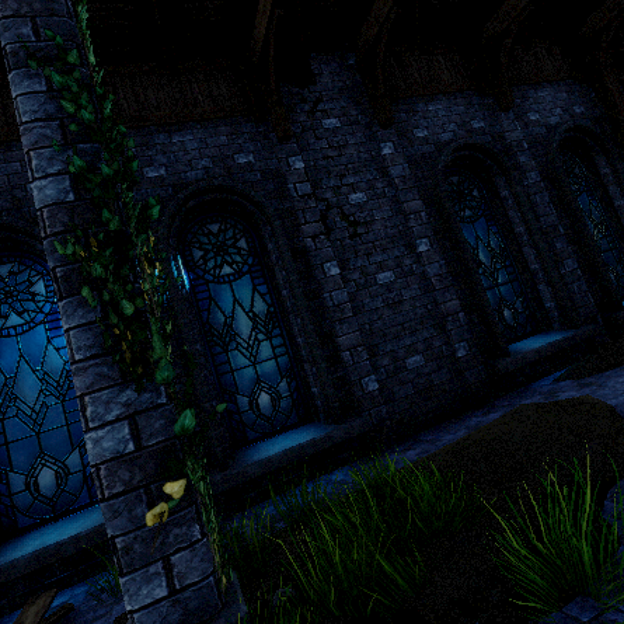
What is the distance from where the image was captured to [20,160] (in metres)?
6.41

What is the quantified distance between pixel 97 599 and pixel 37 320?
3.61 metres

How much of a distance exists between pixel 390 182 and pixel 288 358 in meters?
3.67

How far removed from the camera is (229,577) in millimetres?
3137

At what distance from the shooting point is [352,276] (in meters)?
7.50

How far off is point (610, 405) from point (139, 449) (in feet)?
17.5

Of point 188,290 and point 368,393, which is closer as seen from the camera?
point 188,290

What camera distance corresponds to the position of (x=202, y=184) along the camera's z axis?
6.79 metres

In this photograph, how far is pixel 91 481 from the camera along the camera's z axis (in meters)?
6.37

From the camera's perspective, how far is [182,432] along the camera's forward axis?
8.92 feet

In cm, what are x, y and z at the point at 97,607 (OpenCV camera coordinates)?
(-213, 292, 484)

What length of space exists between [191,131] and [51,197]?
4917 millimetres

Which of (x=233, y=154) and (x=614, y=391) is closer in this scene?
(x=614, y=391)

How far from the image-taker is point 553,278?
8412 mm

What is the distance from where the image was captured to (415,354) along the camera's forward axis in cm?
756

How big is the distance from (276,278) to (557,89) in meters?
8.07

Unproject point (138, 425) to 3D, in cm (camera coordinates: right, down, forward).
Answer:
(-101, 65, 273)

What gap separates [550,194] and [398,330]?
15.6ft

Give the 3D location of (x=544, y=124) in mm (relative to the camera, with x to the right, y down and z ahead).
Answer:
(5164, -4173, 9414)

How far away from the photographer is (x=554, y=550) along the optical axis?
2.75 metres

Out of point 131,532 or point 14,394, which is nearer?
point 131,532

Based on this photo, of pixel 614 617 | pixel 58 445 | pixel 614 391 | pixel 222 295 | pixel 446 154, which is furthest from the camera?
pixel 446 154

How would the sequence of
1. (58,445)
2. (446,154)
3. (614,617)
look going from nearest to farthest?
(614,617)
(58,445)
(446,154)
